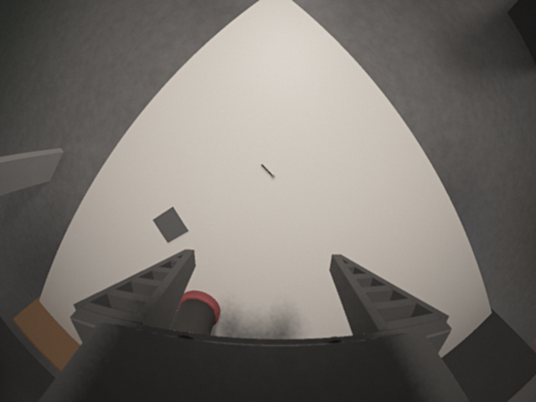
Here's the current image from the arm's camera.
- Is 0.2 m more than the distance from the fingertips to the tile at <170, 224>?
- Nope
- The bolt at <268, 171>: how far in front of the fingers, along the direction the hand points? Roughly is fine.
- 0.28 m.
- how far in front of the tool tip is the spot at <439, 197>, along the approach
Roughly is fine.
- Approximately 0.27 m.
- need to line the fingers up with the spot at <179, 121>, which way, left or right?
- My answer: left.
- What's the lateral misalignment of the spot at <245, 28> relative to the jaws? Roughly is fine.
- It's 0.03 m to the left.
